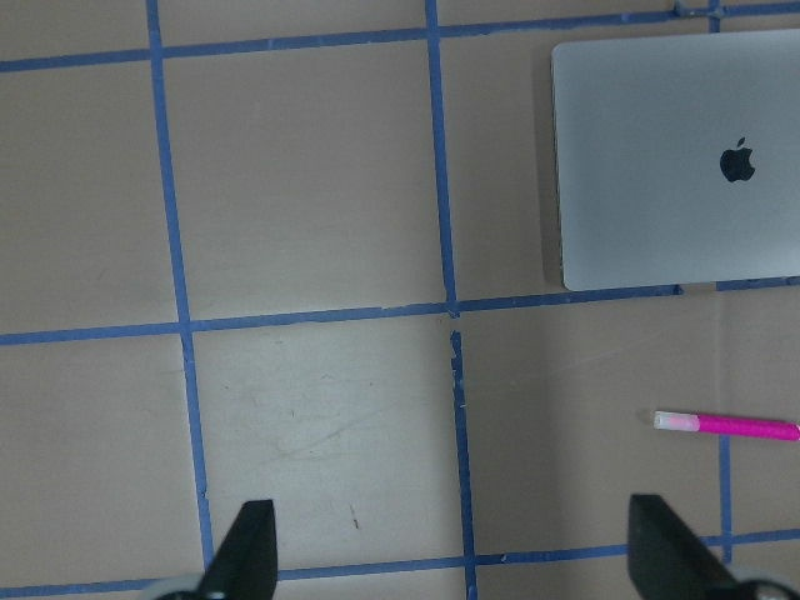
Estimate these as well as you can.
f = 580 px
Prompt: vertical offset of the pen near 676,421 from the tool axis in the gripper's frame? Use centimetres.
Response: 9.1 centimetres down

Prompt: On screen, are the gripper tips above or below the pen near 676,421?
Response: below

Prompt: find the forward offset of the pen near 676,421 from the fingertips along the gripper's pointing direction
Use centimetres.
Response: 35.6 centimetres

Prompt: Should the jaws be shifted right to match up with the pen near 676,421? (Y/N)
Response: Y

